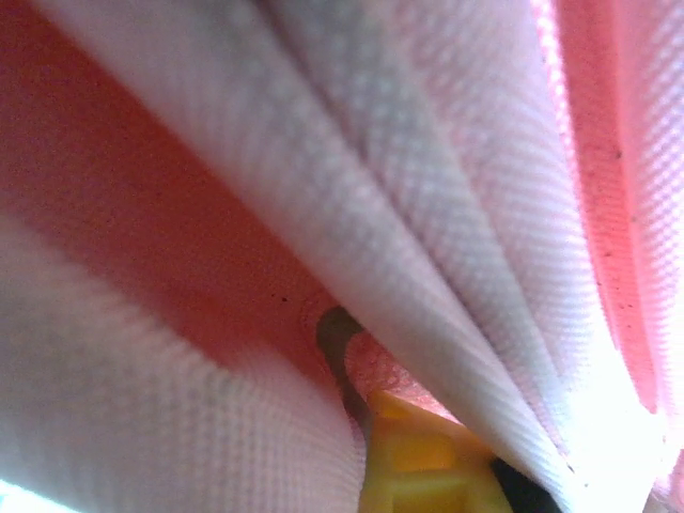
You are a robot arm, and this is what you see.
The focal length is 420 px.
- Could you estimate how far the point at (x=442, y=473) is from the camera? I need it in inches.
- Estimated at 2.4 in.
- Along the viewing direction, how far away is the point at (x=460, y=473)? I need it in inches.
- The camera is 2.4 in from the point at (x=460, y=473).
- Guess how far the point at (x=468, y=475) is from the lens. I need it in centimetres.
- The camera is 6.0 cm from the point at (x=468, y=475).
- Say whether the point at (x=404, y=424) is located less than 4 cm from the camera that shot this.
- no
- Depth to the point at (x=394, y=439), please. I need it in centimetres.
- About 7.0 cm.
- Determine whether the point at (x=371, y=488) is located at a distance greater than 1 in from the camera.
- yes
